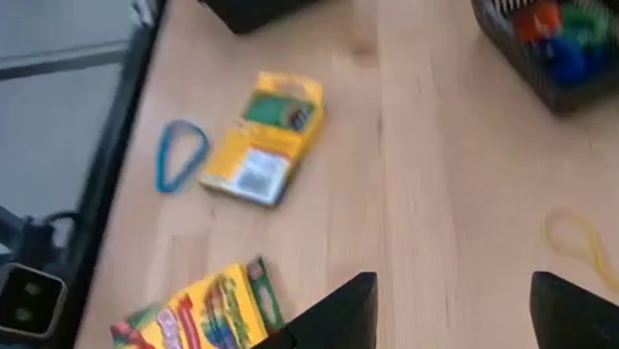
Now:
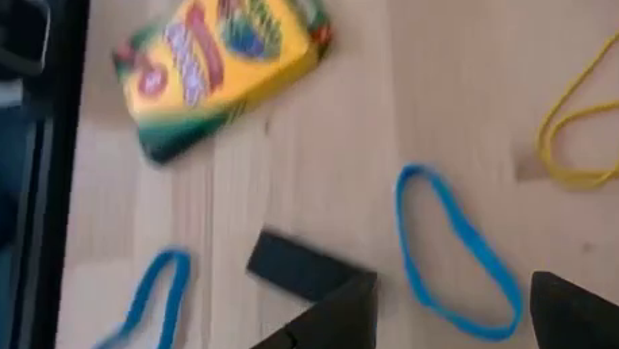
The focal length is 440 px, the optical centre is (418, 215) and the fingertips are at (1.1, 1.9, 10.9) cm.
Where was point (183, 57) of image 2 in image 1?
[170, 341]
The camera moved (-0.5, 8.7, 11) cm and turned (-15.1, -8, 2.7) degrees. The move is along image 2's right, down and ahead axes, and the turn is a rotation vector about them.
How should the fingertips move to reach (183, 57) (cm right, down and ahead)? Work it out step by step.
Same point in image 1: (170, 341)
Lens distortion: small
Without the rotation = (170, 341) rotated by (15.1, 8, -2.7) degrees = (256, 227)
Shift in y = 227 − 57 = 170 px
Pixels from centre = 227 − 215 = 12 px
Depth = (focal length × move down − pixels from centre × move ahead) / shift = (440 × 8.7 − 12 × 11) / 170 = (3828 − 132) / 170 = 3696 / 170 = 21.7 cm
Right of the camera = (x − centre x) × depth / focal length = (183 − 418) × 21.7 / 440 = -11.6 cm
Down from the camera = (y − centre y) × depth / focal length = (57 − 215) × 21.7 / 440 = -7.8 cm
From the fingertips = (right, down, depth) − fingertips = (-11.6, -7.8, 21.7) − (1.1, 1.9, 10.9) = (-12.7, -9.7, 10.8) cm
Is that point where the fingertips would close? no
